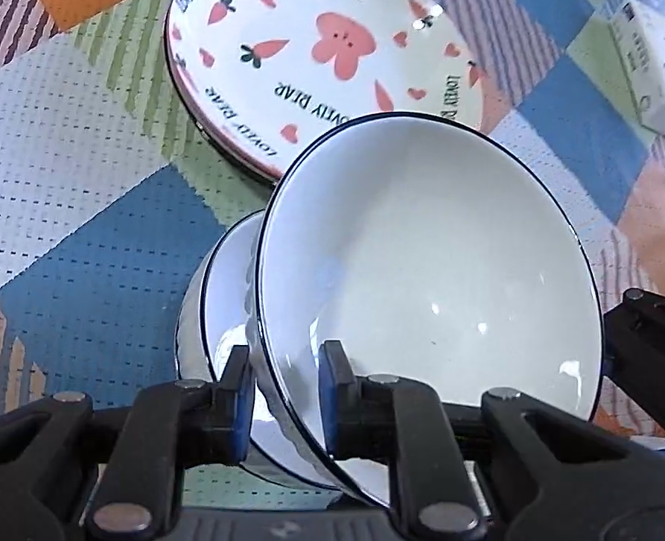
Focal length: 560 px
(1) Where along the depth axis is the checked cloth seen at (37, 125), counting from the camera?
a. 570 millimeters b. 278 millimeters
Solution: b
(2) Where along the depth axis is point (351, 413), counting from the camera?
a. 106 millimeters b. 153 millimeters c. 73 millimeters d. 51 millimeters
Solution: a
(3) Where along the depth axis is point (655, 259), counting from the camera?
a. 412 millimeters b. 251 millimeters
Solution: a
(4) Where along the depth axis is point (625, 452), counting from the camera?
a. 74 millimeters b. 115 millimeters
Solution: a
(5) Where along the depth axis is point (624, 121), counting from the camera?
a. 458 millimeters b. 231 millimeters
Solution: a
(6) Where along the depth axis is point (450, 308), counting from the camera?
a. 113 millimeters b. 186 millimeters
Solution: b
